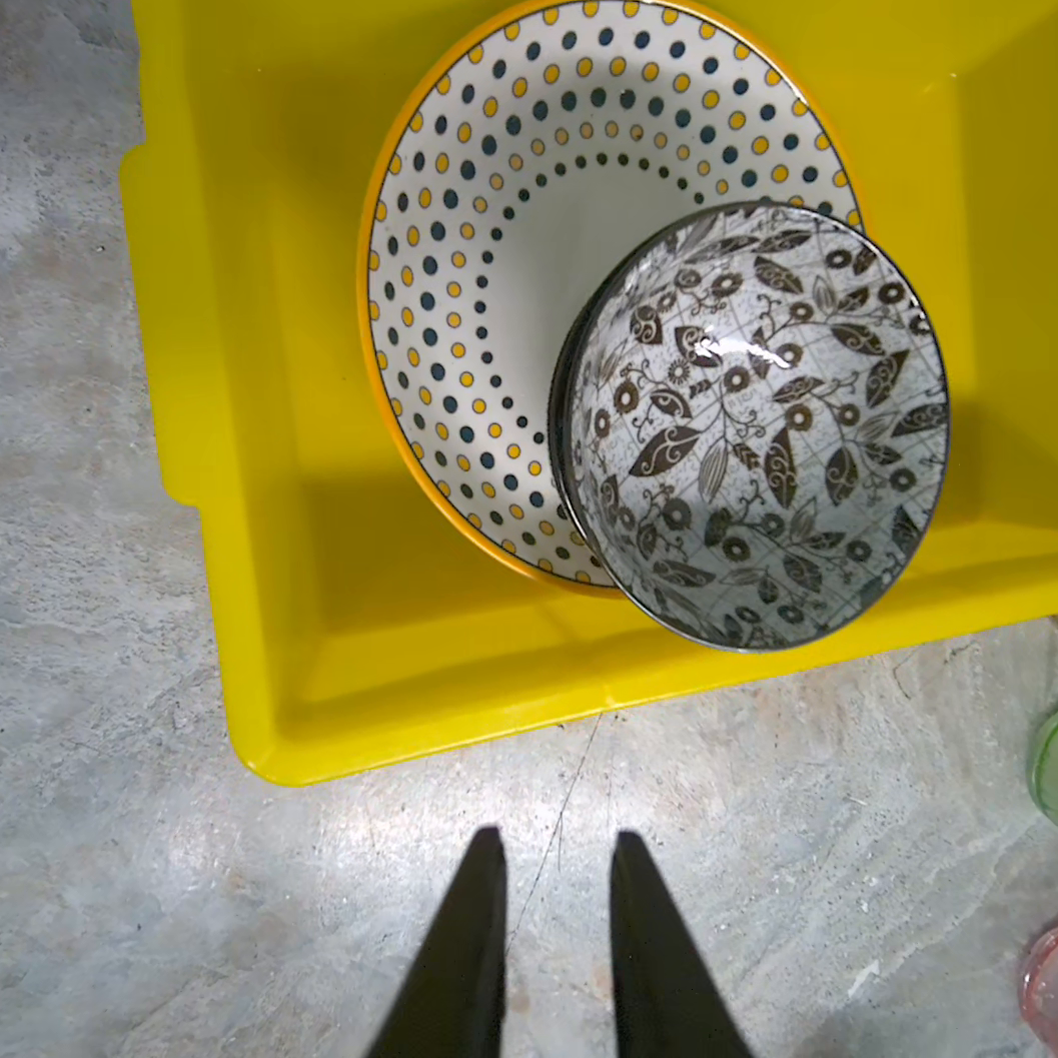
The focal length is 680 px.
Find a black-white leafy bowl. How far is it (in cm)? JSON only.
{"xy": [752, 388], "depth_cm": 23.5}
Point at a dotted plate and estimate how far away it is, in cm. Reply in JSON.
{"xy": [605, 113], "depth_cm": 26.3}
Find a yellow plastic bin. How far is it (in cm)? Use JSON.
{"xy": [979, 17], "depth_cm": 28.9}
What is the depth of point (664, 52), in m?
0.252
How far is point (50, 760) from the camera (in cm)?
26.2
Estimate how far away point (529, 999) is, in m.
0.310
